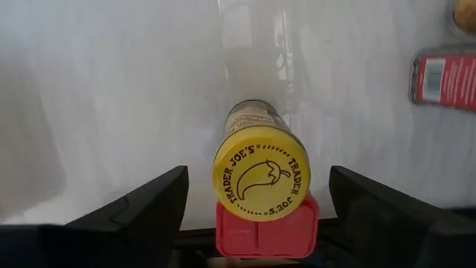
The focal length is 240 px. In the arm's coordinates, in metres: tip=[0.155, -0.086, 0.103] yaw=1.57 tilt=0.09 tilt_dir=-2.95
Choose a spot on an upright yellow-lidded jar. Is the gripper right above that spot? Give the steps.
Upright yellow-lidded jar: at (262, 179)
Spot straight below the gripper: (261, 178)
Gap right in the picture ~ 0.000 m
Gap up in the picture ~ 0.001 m
Picture right, in the arm's axes = (cos(yaw), sin(yaw)) = (cos(1.57), sin(1.57)) = (0.001, 1.000)
Picture up, in the arm's axes = (-sin(yaw), cos(yaw)) = (-1.000, 0.001)
Move = gap right * picture right + gap up * picture up = 0.000 * (0.001, 1.000) + 0.001 * (-1.000, 0.001) = (-0.001, 0.000) m
Target = tip + move = (0.155, -0.086) + (-0.001, 0.000) = (0.154, -0.086) m
Distance to move = sqrt((-0.001)**2 + 0.000**2) = 0.001 m
Lined up (within 0.02 m)? 0.001 < 0.02, so yes
